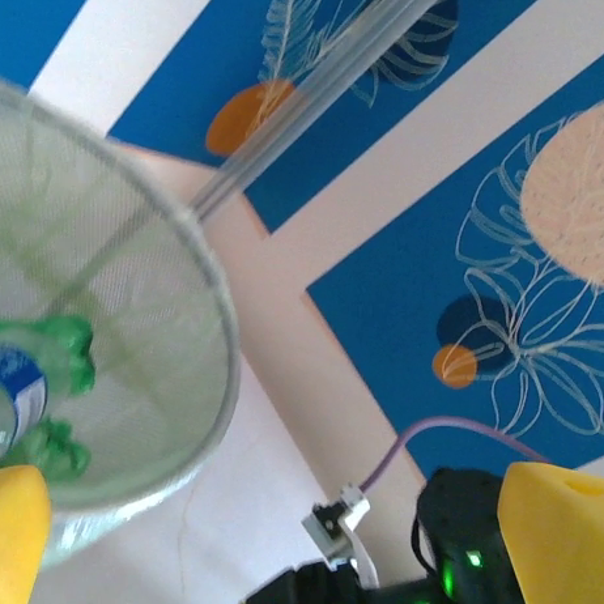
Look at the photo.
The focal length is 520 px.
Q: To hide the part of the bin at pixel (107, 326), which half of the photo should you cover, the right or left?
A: Left.
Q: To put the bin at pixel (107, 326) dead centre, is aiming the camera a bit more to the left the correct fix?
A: Yes.
